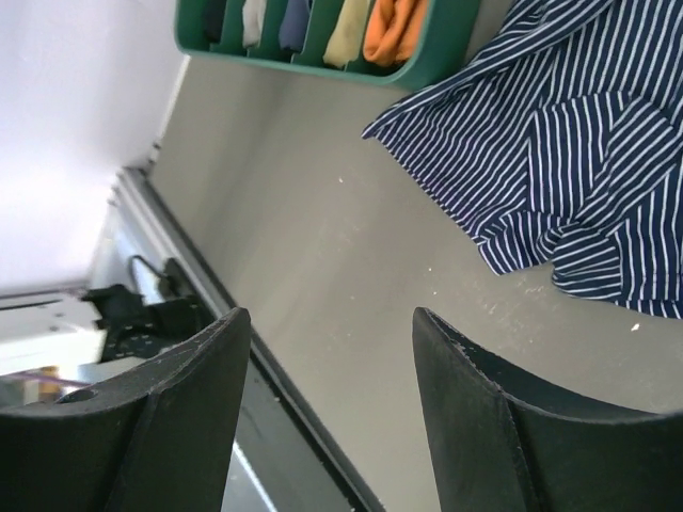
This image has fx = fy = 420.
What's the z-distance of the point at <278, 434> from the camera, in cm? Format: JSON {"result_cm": 51.7}
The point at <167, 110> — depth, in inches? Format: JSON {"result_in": 25.1}
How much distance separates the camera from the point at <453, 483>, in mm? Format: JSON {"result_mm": 98}
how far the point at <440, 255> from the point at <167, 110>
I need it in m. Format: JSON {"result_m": 0.500}
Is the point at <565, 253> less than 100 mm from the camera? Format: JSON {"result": false}
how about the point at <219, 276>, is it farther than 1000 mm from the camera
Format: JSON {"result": false}
